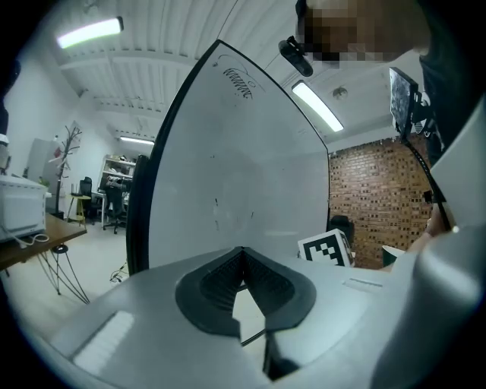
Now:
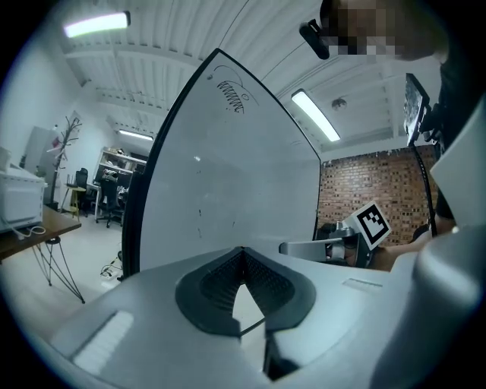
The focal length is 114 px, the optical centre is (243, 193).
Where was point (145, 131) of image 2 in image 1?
[146, 136]
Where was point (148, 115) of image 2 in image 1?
[148, 120]
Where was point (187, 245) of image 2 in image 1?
[203, 247]
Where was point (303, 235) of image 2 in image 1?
[317, 228]
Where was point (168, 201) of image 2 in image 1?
[179, 197]
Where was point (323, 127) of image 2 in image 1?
[326, 117]
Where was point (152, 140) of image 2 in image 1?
[153, 141]
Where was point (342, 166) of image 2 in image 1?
[347, 156]
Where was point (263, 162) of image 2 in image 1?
[275, 152]
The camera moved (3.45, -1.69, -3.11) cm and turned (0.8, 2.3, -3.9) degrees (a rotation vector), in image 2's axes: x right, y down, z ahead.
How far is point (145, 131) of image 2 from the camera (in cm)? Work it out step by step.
Same point in image 1: (146, 136)
Lens distortion: too large to triangulate
Estimated depth: about 254.9 cm
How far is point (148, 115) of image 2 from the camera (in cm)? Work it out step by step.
Same point in image 1: (148, 120)
Lens distortion: too large to triangulate
Estimated depth: about 202.2 cm
